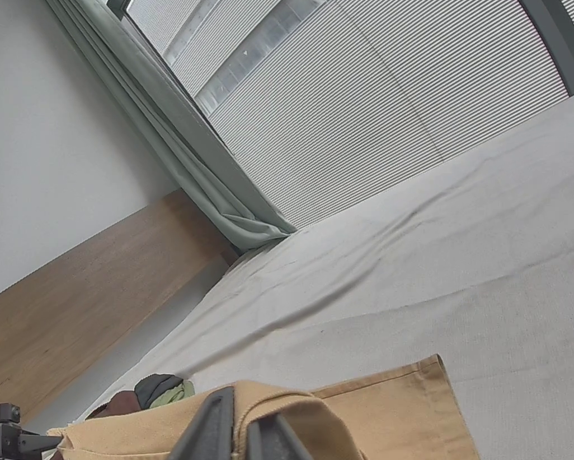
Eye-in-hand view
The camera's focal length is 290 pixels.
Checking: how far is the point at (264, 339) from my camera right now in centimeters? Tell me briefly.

Approximately 57.4 cm.

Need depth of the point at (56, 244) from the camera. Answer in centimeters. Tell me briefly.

About 88.3 cm.

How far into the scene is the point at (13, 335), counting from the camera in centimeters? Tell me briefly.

Looks like 63.4 cm.

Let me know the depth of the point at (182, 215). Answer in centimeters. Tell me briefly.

133.9 cm or so.

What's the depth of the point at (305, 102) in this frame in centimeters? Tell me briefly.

111.4 cm from the camera.

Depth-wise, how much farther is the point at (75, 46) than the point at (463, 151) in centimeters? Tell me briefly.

25.4 cm behind.

